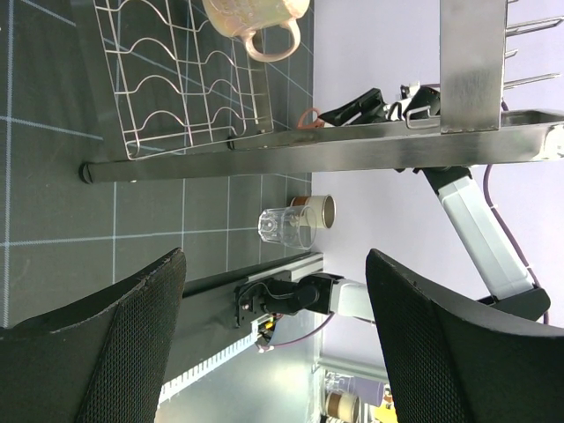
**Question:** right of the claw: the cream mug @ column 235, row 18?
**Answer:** no

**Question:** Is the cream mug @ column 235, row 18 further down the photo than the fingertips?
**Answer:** No.

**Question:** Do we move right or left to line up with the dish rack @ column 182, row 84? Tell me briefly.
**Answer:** The dish rack @ column 182, row 84? left.

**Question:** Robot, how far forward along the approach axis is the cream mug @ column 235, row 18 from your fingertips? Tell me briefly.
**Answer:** 38.8 centimetres in the pointing direction.

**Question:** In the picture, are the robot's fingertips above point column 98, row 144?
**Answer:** No.

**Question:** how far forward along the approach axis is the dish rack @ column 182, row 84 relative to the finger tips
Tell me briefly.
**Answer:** About 36.2 centimetres.

